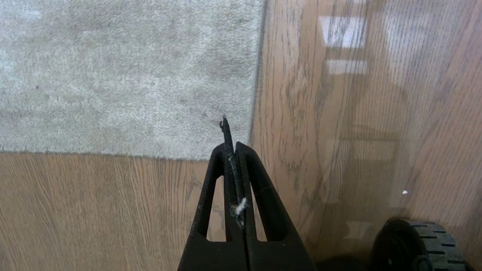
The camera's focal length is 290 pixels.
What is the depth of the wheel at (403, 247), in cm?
45.4
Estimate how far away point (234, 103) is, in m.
0.447
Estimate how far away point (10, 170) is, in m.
0.536
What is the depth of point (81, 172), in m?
0.523
